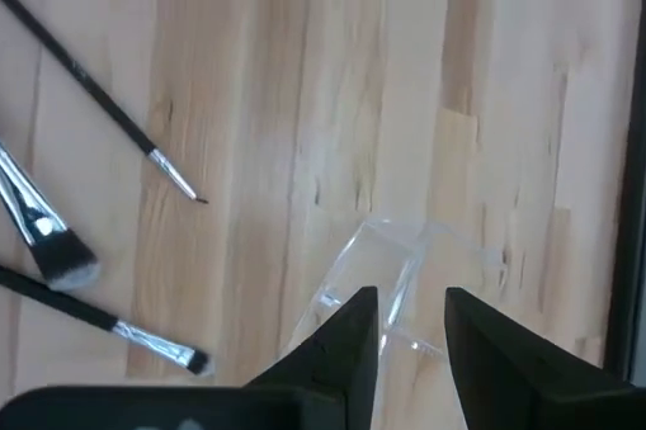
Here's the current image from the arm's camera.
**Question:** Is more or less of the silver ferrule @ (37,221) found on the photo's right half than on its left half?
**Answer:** less

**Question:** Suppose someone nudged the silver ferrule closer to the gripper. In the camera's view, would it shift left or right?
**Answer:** right

